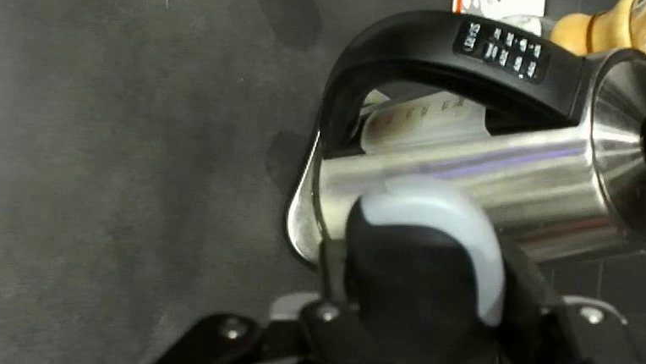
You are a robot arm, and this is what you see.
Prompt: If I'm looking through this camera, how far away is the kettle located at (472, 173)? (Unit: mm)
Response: 377 mm.

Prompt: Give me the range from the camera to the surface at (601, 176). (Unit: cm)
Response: 32.5 cm.

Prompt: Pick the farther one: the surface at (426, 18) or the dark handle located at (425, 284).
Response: The surface at (426, 18).

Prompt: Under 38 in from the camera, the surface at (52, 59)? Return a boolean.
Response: True

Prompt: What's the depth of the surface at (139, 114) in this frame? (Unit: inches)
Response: 16.9 in.

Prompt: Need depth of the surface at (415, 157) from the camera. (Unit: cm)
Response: 40.7 cm.

